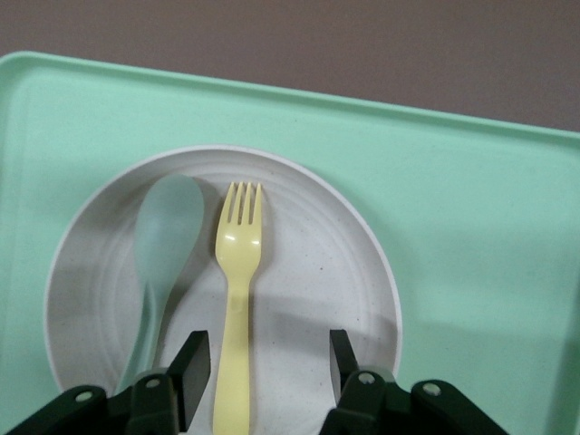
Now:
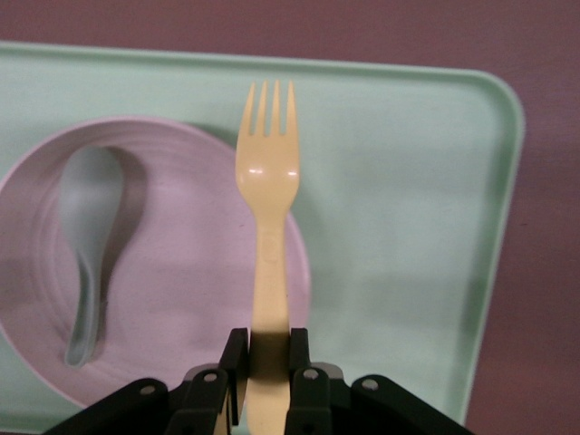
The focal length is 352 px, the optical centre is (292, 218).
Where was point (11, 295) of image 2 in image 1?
[67, 329]
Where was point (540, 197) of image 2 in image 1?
out of view
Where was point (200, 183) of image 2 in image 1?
[282, 220]
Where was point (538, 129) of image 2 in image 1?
out of view
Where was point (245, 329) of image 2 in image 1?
on the gripper
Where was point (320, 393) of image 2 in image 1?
on the gripper
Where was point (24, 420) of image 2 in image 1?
out of view
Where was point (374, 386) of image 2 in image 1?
on the gripper
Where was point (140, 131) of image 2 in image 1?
[230, 162]
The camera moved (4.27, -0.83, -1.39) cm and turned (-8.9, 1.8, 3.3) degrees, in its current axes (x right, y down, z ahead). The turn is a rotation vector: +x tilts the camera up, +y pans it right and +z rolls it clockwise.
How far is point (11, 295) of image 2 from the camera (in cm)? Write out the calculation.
Match in image 1: (67, 329)
Lens distortion: small
Without the rotation = (67, 329) rotated by (8.9, -1.8, -3.3) degrees = (65, 286)
Shift in x = 65 − 11 = 54 px
Pixels from centre = 65 − 292 = -227 px
Depth = (focal length × move right − pixels from centre × move ahead) ÷ shift = (352 × 4.27 − (-227) × (-1.39)) ÷ 54 = (1503.04 − 315.53) ÷ 54 = 1187.51 ÷ 54 = 22.0 cm
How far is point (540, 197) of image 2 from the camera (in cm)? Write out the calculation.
Match in image 1: out of view, so can't triangulate
Depth by eye ≈ 21.7 cm
